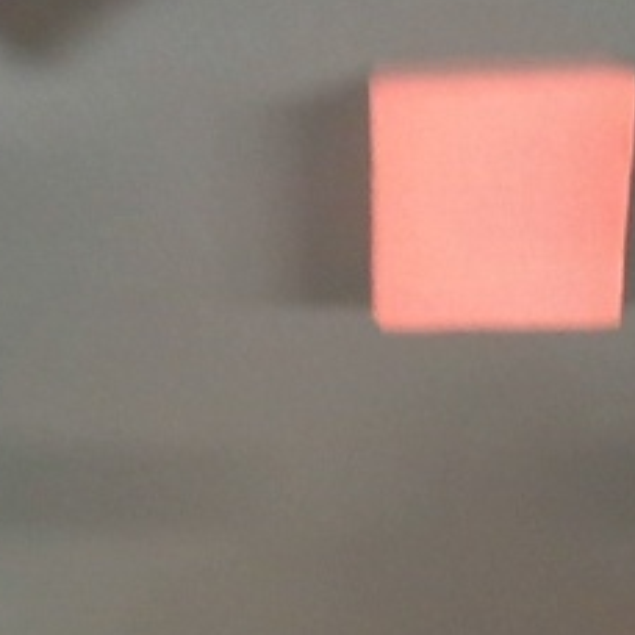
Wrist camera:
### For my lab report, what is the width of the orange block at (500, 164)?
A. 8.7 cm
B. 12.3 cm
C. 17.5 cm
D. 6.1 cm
D. 6.1 cm

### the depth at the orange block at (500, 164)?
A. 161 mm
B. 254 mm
B. 254 mm

